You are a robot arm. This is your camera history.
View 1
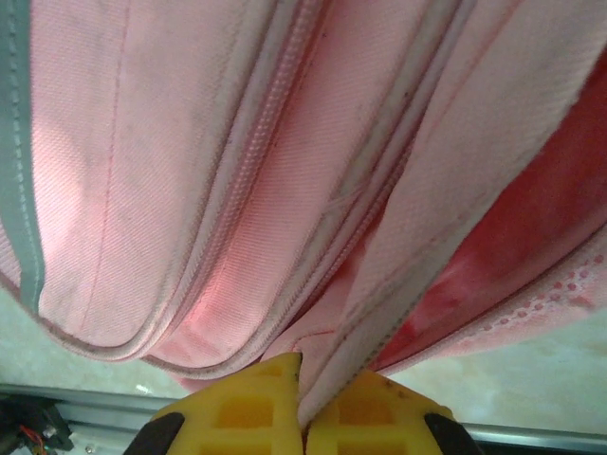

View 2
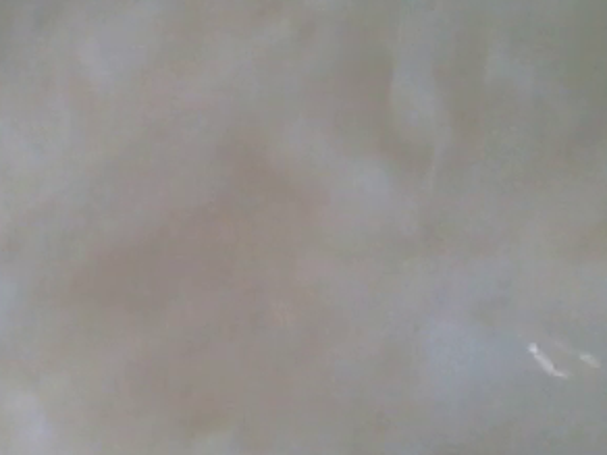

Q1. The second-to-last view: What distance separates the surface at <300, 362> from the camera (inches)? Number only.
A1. 3.3

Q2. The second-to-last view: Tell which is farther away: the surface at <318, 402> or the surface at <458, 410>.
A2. surface at <458, 410>

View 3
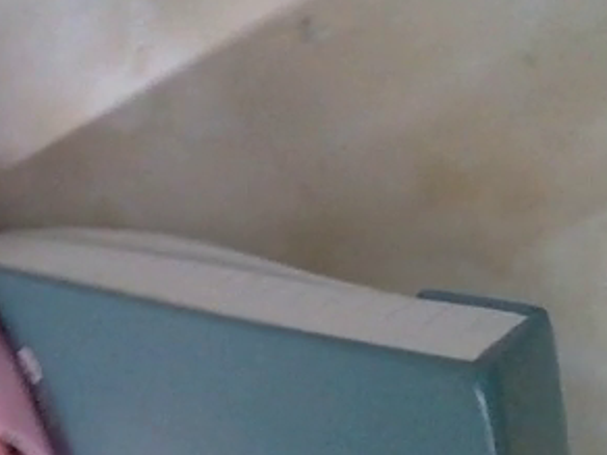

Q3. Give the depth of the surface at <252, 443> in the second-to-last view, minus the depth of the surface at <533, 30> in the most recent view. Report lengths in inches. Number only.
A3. 1.3

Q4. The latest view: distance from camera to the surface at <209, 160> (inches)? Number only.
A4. 5.9

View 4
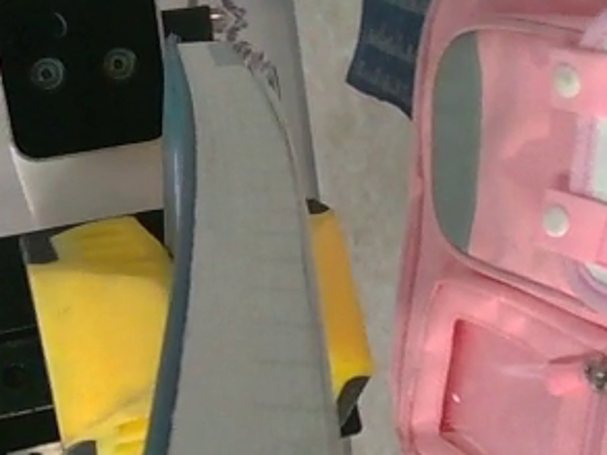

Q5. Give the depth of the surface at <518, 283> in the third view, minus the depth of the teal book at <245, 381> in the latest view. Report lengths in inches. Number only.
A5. 2.9

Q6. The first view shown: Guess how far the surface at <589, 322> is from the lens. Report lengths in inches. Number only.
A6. 6.3

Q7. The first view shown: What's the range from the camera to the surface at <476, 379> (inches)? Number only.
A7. 7.7

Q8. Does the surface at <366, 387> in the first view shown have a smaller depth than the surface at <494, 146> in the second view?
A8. Yes

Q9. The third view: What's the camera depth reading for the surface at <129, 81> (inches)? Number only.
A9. 5.9

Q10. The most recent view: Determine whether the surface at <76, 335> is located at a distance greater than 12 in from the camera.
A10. No

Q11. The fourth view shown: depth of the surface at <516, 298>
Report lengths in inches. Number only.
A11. 14.8

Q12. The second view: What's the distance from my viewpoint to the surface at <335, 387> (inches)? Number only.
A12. 6.0

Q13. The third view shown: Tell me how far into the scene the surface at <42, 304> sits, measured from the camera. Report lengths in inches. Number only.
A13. 5.5

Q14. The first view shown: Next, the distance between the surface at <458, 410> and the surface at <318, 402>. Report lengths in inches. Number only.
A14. 7.0

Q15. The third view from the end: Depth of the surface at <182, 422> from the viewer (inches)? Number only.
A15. 6.3

